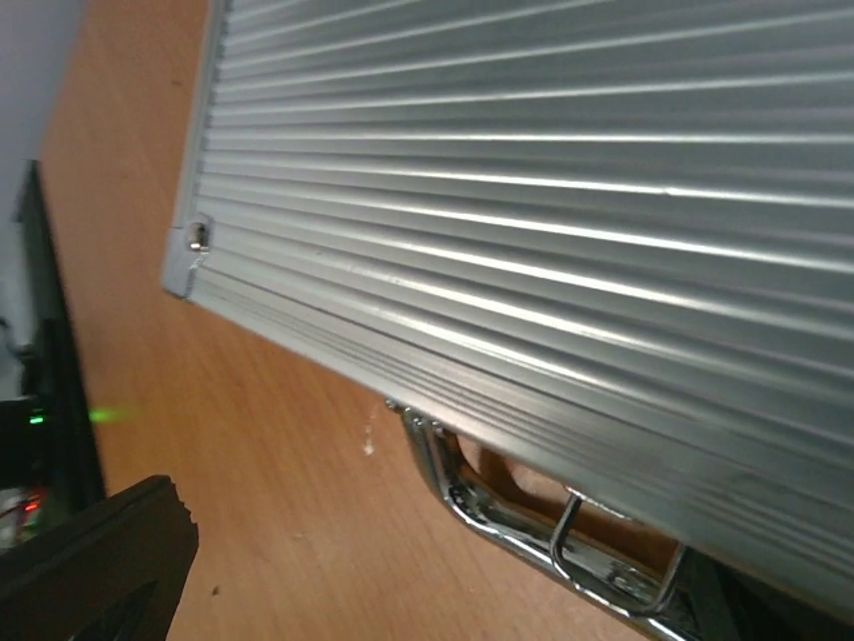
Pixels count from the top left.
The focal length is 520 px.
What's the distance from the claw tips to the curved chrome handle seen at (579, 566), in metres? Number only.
0.037
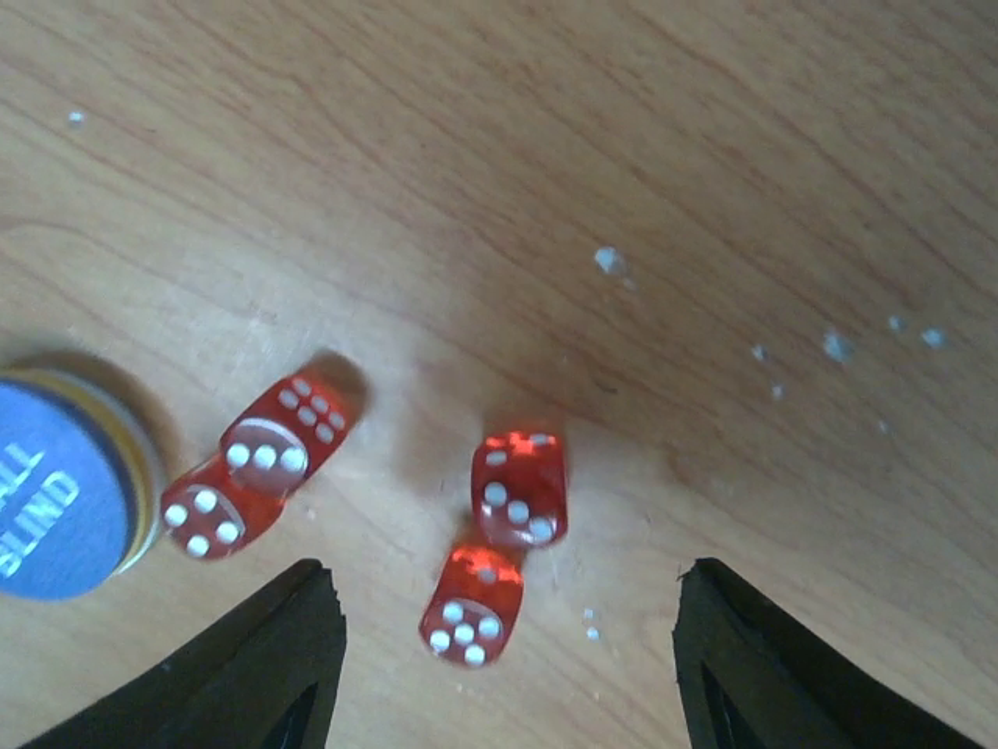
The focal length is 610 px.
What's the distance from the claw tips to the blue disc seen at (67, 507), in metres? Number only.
0.086
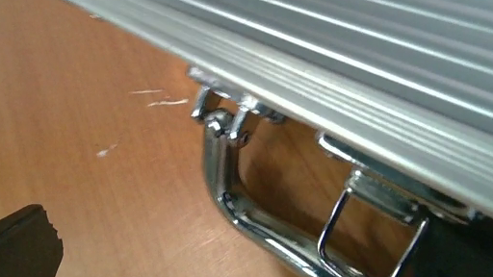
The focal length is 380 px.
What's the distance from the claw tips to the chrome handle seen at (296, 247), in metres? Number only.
0.025
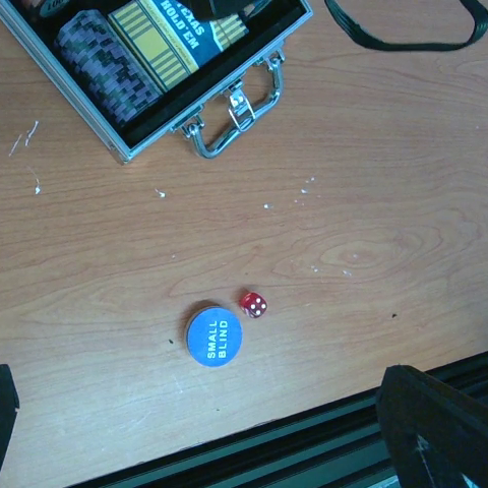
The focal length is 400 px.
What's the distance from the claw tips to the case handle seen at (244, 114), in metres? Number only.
0.271
